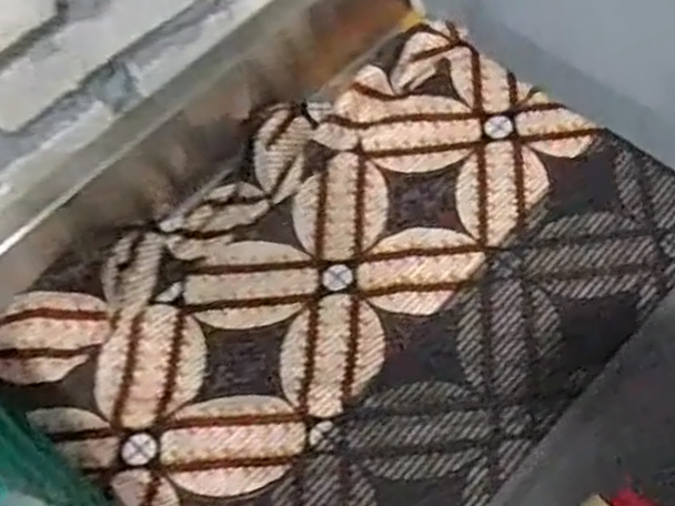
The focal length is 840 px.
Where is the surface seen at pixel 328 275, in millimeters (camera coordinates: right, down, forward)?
(-3, 21, 780)

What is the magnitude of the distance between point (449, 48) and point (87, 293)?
0.410m

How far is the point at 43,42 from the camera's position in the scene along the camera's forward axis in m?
0.724

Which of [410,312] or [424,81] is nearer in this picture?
[410,312]

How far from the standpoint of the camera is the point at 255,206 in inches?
32.93

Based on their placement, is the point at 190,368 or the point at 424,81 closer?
the point at 190,368

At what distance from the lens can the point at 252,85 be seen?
2.900ft

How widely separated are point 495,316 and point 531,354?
0.047m

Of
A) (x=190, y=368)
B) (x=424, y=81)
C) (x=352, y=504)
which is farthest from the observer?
(x=424, y=81)

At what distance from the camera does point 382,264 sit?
0.770m

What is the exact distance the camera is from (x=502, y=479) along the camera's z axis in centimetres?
63.3

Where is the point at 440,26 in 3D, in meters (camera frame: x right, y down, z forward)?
(0.105, -0.227, 0.851)

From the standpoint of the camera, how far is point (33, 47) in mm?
722

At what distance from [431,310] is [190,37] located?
1.060ft

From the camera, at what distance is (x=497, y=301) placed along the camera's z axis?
2.369 ft

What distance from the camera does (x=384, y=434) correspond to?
0.691m

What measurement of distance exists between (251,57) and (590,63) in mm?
347

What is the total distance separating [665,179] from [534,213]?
129 mm

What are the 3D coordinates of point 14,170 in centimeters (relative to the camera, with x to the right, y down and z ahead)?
(-24.7, -6.6, 77.0)

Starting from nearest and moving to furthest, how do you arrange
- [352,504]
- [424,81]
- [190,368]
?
[352,504] < [190,368] < [424,81]

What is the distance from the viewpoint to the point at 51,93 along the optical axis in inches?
29.69

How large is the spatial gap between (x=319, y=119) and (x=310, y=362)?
0.246 m
